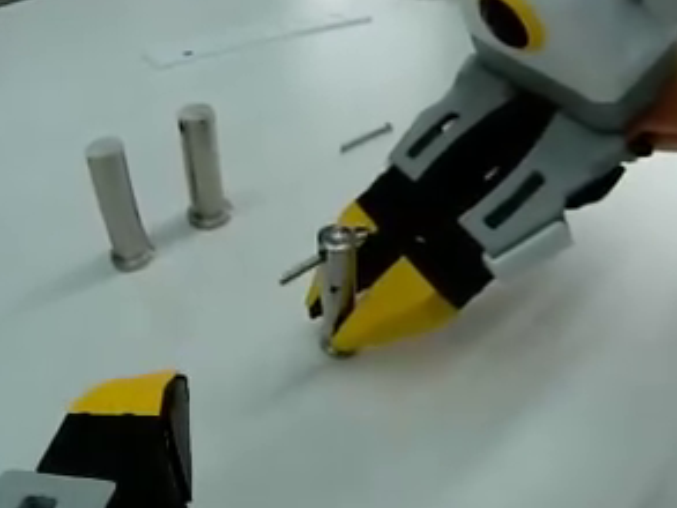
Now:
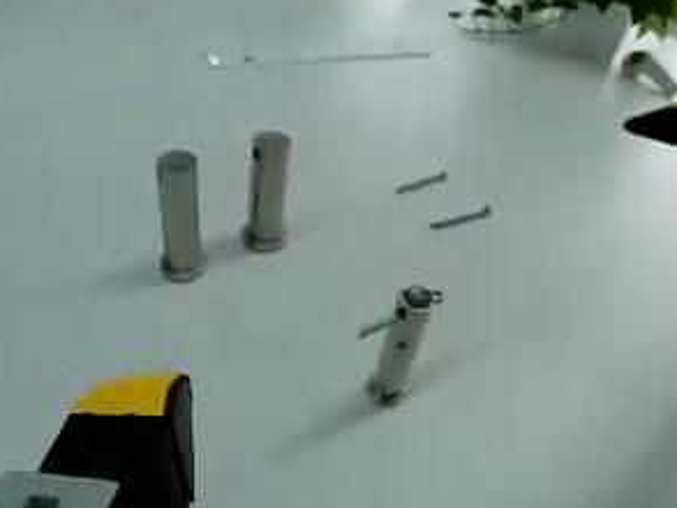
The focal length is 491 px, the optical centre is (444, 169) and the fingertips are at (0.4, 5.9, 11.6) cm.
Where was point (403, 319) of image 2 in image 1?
[325, 260]
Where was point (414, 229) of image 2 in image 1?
[361, 182]
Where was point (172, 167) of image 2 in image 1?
[101, 158]
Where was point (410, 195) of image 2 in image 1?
[355, 150]
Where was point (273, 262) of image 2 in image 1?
[221, 236]
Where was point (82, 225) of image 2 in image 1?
[35, 236]
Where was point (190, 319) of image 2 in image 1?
[142, 305]
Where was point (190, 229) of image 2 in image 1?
[130, 217]
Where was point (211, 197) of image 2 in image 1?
[147, 182]
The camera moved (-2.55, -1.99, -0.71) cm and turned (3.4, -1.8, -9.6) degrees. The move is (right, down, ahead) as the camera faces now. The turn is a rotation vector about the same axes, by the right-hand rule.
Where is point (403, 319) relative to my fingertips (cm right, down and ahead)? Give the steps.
In image 1: (325, 260)
Lens distortion: small
Without the rotation = (325, 260) rotated by (-3.4, 1.8, 9.6) degrees = (324, 270)
Shift in x = 324 - 403 = -79 px
Pixels from centre = 324 - 444 = -120 px
Depth = (focal length · move right - pixels from centre · move ahead) / shift = (491 · (-2.55) - (-120) · (-0.71)) / (-79) = (-1252.05 - 85.2) / (-79) = -1337.25 / (-79) = 16.9 cm
Right of the camera ≈ -1.5 cm
Down from the camera ≈ 5.4 cm
Offset = (right, down, depth) - fingertips = (-1.5, 5.4, 16.9) - (0.4, 5.9, 11.6) = (-1.9, -0.5, 5.3) cm
Would the fingertips close on that exact spot? no
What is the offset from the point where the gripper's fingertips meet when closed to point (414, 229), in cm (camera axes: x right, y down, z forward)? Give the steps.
In image 1: (361, 182)
Lens distortion: small
Without the rotation = (361, 182) rotated by (-3.4, 1.8, 9.6) degrees = (373, 198)
Shift in x = 373 - 414 = -41 px
Pixels from centre = 373 - 444 = -71 px
Depth = (focal length · move right - pixels from centre · move ahead) / shift = (491 · (-2.55) - (-71) · (-0.71)) / (-41) = (-1252.05 - 50.41) / (-41) = -1302.46 / (-41) = 31.8 cm
Right of the camera = (x - centre x) · depth / focal length = (414 - 444) · 31.8 / 491 = -1.9 cm
Down from the camera = (y - centre y) · depth / focal length = (229 - 169) · 31.8 / 491 = 3.9 cm
Offset = (right, down, depth) - fingertips = (-1.9, 3.9, 31.8) - (0.4, 5.9, 11.6) = (-2.3, -2.0, 20.2) cm
Would the fingertips close on that exact spot? no
